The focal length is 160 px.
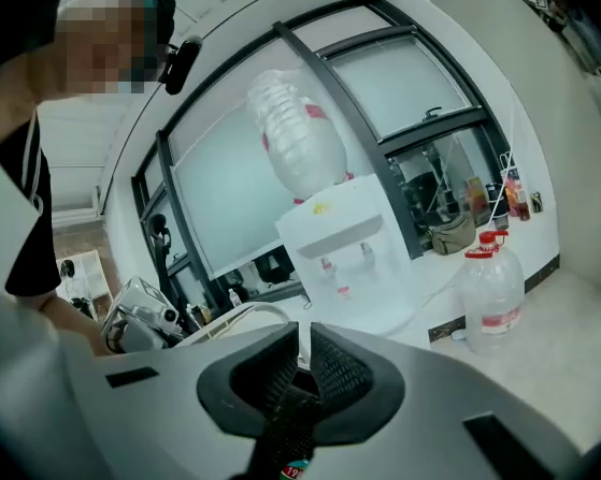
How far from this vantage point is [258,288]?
4.553 ft

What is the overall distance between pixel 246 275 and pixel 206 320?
1.809ft

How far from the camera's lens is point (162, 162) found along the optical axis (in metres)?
1.346

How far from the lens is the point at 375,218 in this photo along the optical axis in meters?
0.371

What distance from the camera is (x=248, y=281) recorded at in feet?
4.597

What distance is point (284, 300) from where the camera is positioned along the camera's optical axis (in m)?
1.175

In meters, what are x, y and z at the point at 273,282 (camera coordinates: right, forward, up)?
(-0.226, 1.323, -0.360)

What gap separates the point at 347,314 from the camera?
1.513 feet

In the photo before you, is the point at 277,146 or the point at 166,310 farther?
the point at 277,146

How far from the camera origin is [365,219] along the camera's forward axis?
376 mm

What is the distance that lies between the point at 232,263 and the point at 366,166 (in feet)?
4.209

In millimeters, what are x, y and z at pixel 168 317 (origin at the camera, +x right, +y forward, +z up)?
(-192, 184, -111)

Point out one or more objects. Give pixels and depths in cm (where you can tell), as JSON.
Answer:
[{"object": "dispenser", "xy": [344, 252], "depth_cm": 44.2}, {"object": "water bottle", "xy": [491, 291]}]

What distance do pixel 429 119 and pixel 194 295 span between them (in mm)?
2690

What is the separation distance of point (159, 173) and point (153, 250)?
156.8 cm

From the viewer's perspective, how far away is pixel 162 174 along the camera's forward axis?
1364 mm

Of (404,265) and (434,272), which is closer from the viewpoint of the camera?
(404,265)

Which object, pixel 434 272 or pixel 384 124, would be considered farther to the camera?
pixel 384 124
